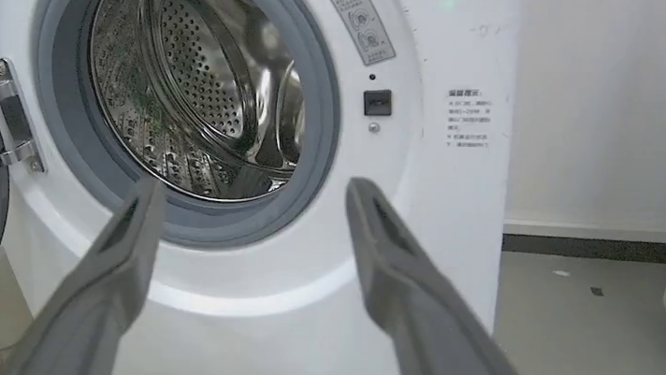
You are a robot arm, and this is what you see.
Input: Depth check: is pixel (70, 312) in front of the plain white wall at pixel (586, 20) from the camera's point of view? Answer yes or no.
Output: yes
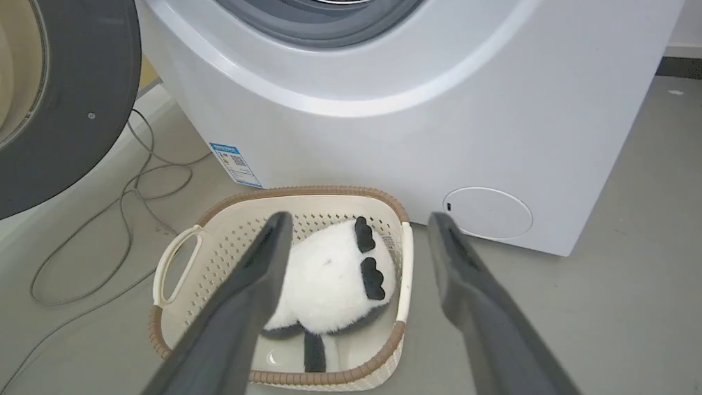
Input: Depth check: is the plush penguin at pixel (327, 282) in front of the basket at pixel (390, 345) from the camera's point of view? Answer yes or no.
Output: no
